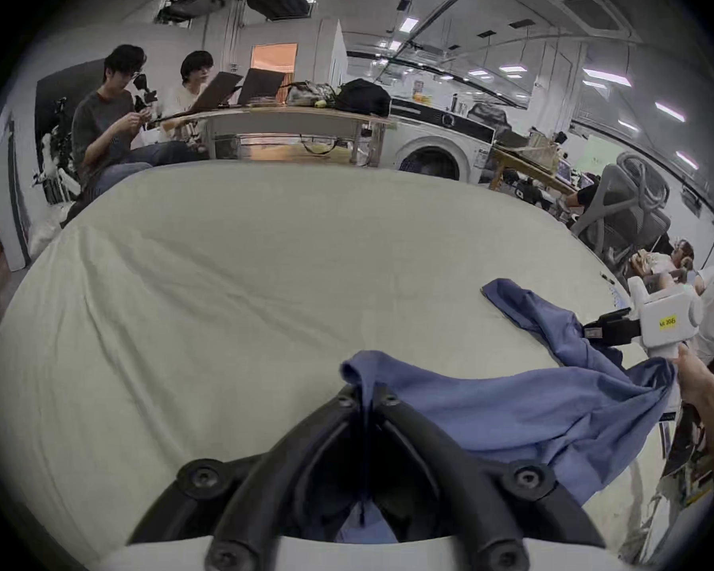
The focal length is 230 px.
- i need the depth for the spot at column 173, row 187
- 440 mm
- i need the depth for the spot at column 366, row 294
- 263 mm
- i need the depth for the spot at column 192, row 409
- 137 mm
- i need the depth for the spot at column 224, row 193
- 426 mm
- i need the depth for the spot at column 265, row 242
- 309 mm
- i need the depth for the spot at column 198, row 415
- 135 mm
